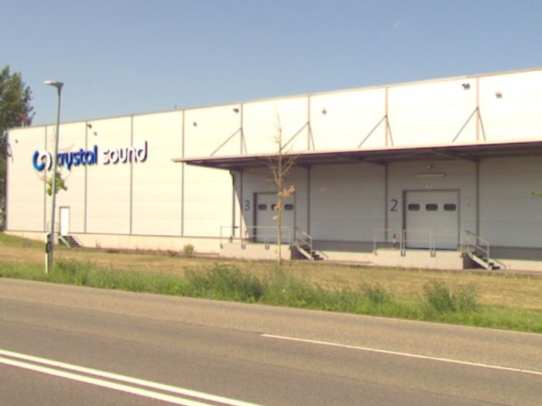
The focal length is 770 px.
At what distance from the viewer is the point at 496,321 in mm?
11232

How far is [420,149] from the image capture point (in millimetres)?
35238

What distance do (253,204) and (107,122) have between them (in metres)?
14.7

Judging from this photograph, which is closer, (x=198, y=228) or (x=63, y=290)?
(x=63, y=290)

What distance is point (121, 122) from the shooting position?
5471 centimetres

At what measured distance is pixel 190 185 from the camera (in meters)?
50.5

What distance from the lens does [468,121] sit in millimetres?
39506

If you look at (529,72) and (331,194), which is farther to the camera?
(331,194)

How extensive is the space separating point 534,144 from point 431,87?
9.20 m

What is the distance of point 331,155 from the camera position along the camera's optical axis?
3823cm

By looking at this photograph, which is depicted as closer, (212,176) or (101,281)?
(101,281)

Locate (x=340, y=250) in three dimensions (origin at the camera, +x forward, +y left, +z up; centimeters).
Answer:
(4351, -380, -254)

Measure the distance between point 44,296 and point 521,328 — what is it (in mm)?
8219

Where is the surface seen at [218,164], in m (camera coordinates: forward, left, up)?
(44.93, 3.09, 2.19)

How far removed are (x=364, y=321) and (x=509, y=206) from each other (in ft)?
93.2

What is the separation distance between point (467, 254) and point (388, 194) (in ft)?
18.4

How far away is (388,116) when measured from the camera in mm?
42078

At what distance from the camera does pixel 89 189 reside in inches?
2227

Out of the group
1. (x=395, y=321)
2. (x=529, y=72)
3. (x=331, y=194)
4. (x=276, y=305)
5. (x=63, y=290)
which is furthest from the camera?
(x=331, y=194)

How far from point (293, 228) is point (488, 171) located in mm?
11929

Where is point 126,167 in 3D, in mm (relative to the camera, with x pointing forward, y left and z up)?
(54453, 10322, 2455)

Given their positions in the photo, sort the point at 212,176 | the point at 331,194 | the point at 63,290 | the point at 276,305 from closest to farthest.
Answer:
the point at 276,305 < the point at 63,290 < the point at 331,194 < the point at 212,176

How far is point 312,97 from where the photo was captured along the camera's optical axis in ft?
149
